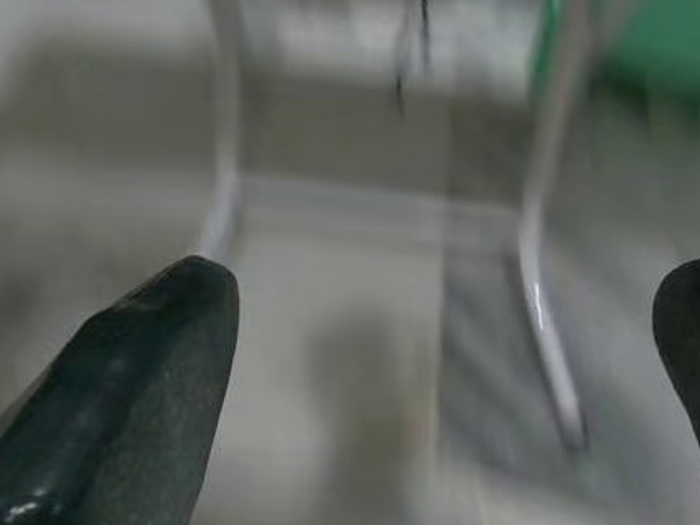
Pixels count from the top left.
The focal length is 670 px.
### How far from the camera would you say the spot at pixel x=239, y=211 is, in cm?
83.3

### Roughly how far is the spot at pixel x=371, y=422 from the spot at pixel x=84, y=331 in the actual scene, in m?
0.708

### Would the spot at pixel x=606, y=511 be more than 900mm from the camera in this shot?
no

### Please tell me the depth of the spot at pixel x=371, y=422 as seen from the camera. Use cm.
75.8

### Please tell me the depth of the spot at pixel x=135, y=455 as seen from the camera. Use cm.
6.6

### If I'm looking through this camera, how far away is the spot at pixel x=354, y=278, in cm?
83.3

